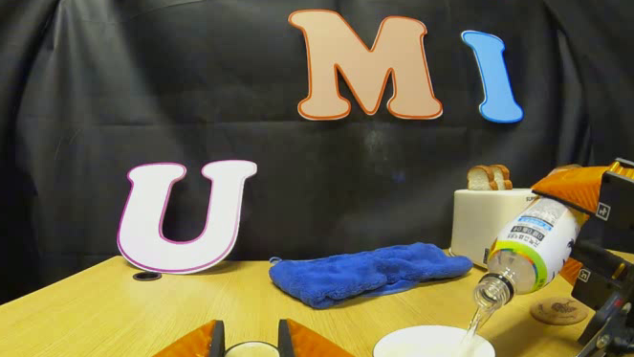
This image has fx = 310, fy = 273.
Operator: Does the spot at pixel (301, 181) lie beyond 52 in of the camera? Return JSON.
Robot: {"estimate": false}
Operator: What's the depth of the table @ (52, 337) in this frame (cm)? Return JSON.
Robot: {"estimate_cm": 17.6}
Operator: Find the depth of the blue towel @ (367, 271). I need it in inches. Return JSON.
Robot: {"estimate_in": 16.2}
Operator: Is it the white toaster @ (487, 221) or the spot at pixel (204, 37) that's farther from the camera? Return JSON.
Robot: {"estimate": "spot at pixel (204, 37)"}
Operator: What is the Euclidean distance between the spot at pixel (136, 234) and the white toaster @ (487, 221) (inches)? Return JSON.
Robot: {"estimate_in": 25.7}
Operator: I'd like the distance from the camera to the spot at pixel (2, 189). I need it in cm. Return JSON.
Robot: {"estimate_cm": 33.9}
